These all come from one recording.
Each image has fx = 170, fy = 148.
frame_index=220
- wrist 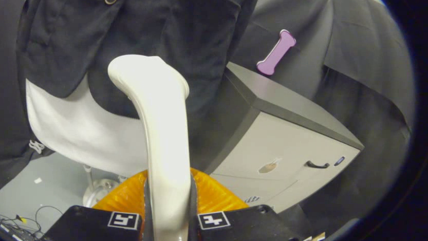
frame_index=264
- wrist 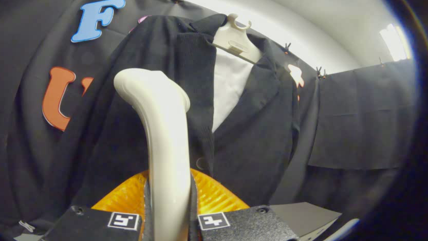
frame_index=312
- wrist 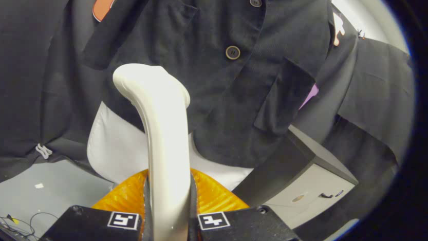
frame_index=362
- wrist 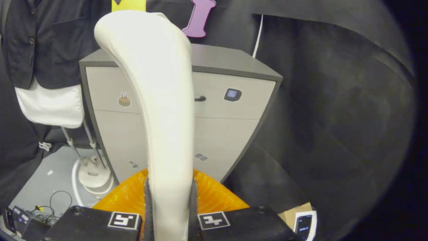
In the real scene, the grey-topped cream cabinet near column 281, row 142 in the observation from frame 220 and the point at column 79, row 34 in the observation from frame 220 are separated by 34.4 cm, point to point.
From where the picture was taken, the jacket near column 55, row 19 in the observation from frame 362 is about 22.1 cm away.
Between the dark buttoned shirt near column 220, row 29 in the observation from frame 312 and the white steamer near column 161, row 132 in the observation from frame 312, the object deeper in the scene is the dark buttoned shirt.
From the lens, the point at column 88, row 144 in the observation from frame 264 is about 18.7 cm away.
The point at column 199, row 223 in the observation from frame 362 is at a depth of 6.7 cm.
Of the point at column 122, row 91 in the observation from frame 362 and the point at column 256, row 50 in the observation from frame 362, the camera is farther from the point at column 256, row 50 in the observation from frame 362.
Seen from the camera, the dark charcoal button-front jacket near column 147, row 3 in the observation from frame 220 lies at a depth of 16.2 cm.
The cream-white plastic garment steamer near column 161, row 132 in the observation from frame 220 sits 11.6 cm from the camera.
